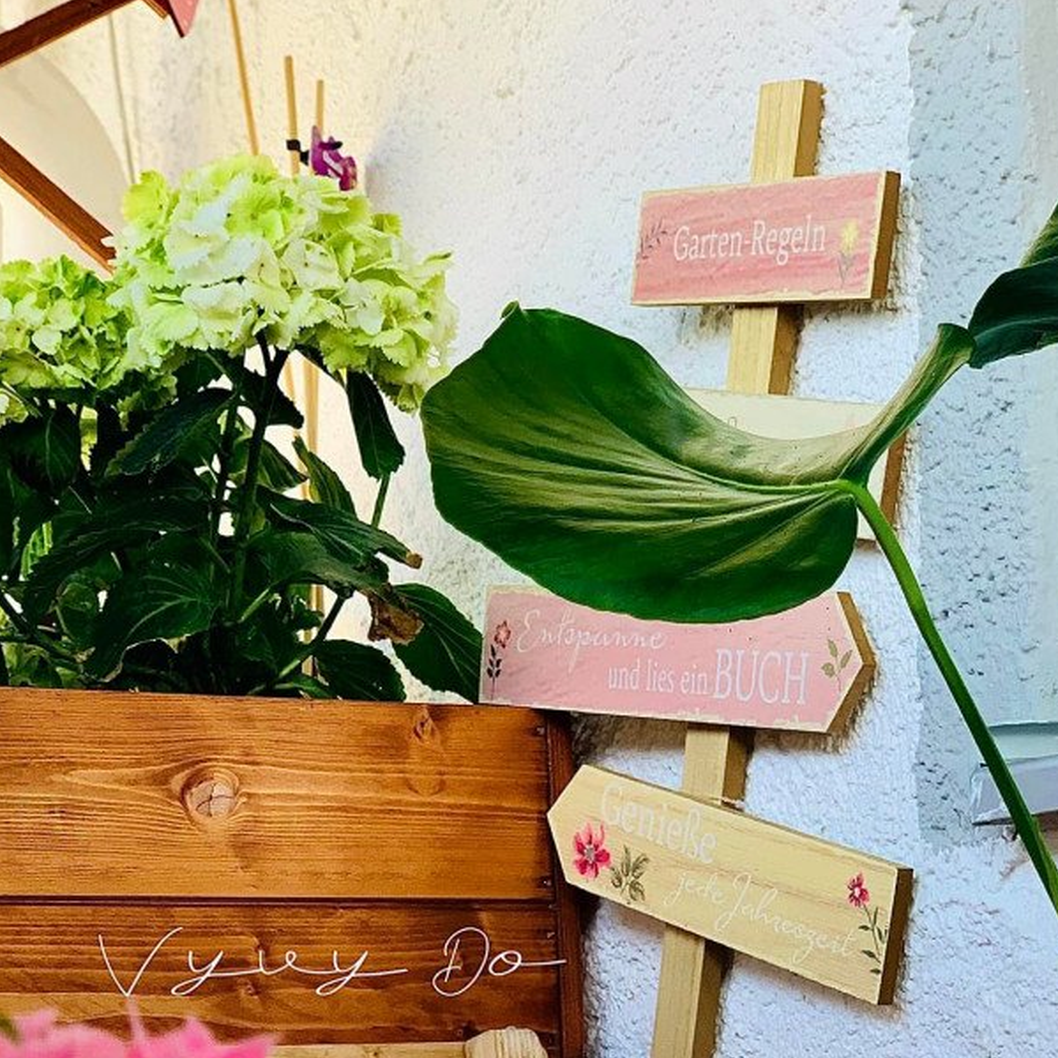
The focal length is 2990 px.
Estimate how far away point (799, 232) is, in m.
2.20
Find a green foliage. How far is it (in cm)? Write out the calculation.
Position in the image: (643, 474)
Endpoints: (426, 433), (853, 518)
Size in the image = √((853 - 426)² + (518 - 433)²) = 435 px
Physical size ≈ 21.2 cm
Depth = focal length × physical size / size in the image = 2990 × 21.2 / 435 = 145.7 cm
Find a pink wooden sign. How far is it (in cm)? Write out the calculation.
Position in the image: (680, 661)
Endpoints: (486, 654), (871, 673)
Size in the image = √((871 - 486)² + (673 - 654)²) = 385 px
Physical size ≈ 29.3 cm
Depth = focal length × physical size / size in the image = 2990 × 29.3 / 385 = 227.6 cm
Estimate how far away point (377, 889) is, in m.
2.33
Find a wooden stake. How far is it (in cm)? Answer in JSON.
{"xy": [710, 778], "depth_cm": 226.2}
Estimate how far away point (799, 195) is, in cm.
219.4
